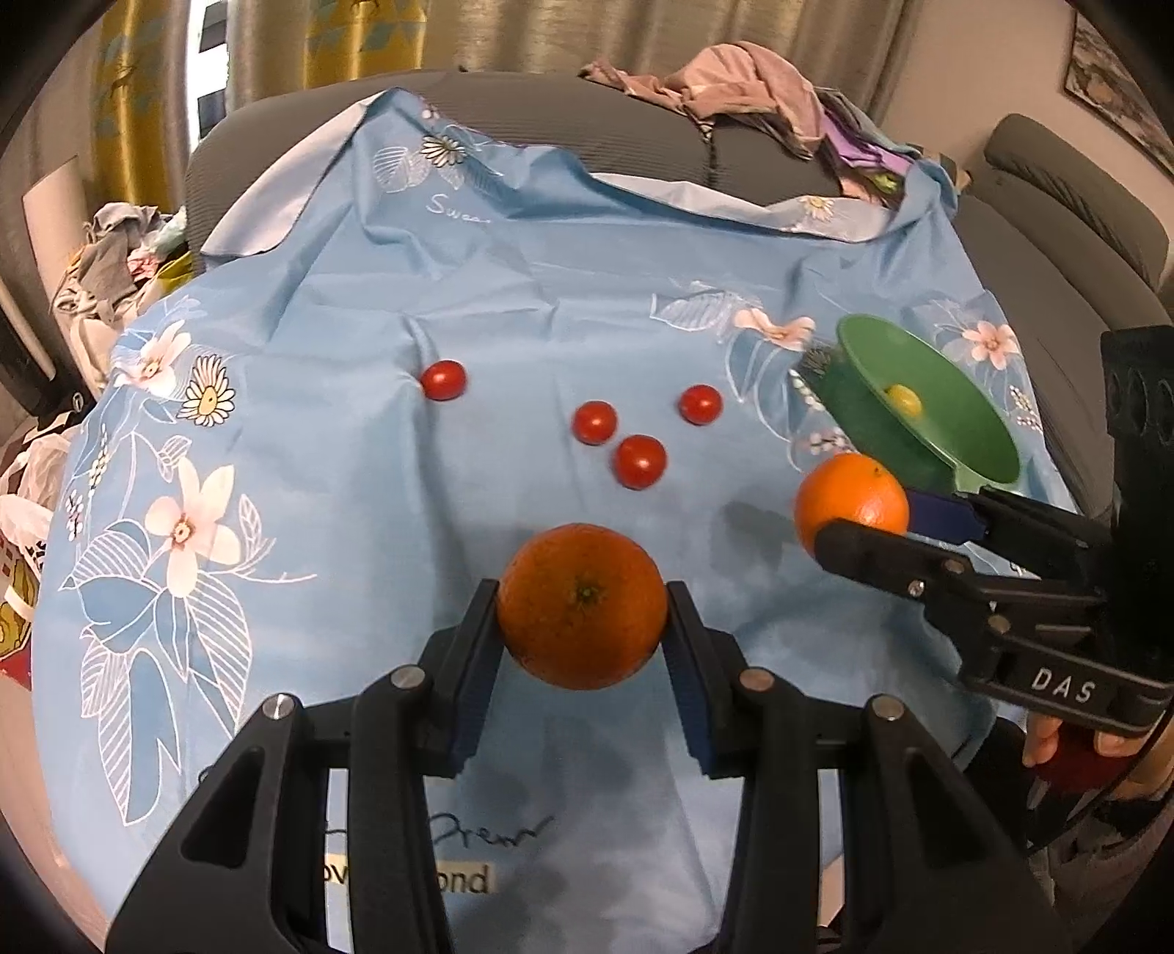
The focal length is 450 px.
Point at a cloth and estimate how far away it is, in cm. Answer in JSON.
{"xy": [266, 428], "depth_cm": 23.6}
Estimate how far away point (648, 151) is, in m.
0.512
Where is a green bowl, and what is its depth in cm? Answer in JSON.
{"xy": [955, 445], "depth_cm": 33.5}
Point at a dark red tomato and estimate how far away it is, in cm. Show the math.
Position in the image: (642, 459)
Opposite edges: (626, 487), (651, 436)
Size in the image = √((651 - 626)² + (487 - 436)²) = 57 px
True size ≈ 3.2 cm
Depth = focal length × true size / size in the image = 450 × 3.2 / 57 = 25.3 cm
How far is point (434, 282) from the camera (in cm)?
34.7
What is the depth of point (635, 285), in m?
0.409
